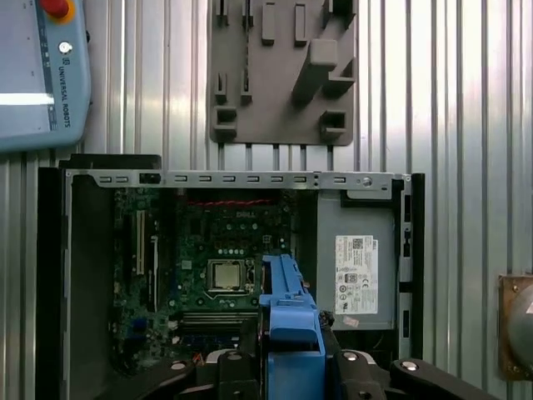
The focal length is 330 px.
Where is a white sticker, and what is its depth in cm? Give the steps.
Position in the image: (356, 270)
Opposite edges: (356, 235), (356, 314)
Span in the image = 314 − 235 = 79 px
True span ≈ 7.8 cm
Distance from the camera = focal length × true span ÷ span in the image = 330 × 7.8 ÷ 79 = 32.6 cm
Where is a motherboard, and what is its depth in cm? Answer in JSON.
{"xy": [209, 259], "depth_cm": 45.5}
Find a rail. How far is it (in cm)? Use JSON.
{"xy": [287, 304], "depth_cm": 14.1}
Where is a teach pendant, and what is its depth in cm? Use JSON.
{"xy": [33, 67], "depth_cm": 42.6}
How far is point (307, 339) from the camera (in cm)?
12.5
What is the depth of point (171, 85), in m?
0.469
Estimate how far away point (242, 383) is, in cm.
9.1
